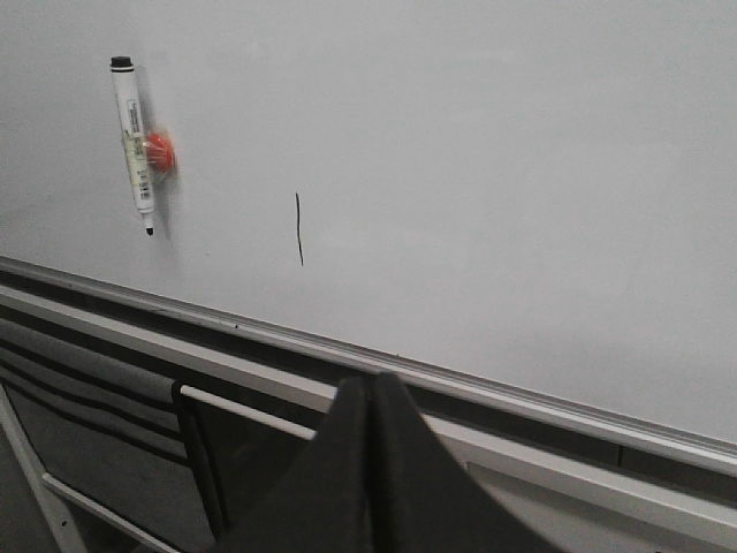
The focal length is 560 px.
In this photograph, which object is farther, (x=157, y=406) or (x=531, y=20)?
(x=157, y=406)

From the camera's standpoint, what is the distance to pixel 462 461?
1.363 feet

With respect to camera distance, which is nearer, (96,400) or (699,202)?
(699,202)

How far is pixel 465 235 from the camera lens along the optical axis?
33.7 cm

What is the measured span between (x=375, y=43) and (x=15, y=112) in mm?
381

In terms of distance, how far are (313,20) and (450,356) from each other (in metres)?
0.23

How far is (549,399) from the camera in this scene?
0.36 metres

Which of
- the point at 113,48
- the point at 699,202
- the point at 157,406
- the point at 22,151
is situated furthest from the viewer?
the point at 157,406

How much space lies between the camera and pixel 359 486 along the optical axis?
0.244 feet

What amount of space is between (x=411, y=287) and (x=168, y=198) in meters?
0.22

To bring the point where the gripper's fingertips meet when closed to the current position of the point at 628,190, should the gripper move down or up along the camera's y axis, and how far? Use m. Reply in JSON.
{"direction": "up", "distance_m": 0.069}

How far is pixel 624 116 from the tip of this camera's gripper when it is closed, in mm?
219

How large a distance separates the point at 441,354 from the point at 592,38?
213mm

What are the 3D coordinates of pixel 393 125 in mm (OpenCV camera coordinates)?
(12, -82, 331)

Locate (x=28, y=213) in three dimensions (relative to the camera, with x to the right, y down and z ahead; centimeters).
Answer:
(-35.1, -5.2, 57.9)

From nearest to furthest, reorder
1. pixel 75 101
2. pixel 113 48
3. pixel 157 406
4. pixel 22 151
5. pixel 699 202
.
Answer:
pixel 699 202 → pixel 113 48 → pixel 75 101 → pixel 22 151 → pixel 157 406

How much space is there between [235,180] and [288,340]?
0.13 meters

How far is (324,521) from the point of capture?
0.216 feet

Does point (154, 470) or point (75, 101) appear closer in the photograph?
point (75, 101)

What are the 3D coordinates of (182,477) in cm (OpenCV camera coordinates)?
(-22.0, 24.6, 65.7)

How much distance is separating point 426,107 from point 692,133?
0.433ft

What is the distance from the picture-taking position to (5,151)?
551mm

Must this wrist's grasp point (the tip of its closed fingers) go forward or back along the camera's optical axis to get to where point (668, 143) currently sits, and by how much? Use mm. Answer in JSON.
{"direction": "forward", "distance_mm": 149}

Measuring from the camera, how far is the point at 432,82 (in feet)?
1.01

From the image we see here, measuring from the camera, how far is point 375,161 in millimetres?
347

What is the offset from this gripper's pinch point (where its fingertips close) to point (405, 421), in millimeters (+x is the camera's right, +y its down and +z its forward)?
(5, -7, -26)

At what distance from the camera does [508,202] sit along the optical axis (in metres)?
0.32
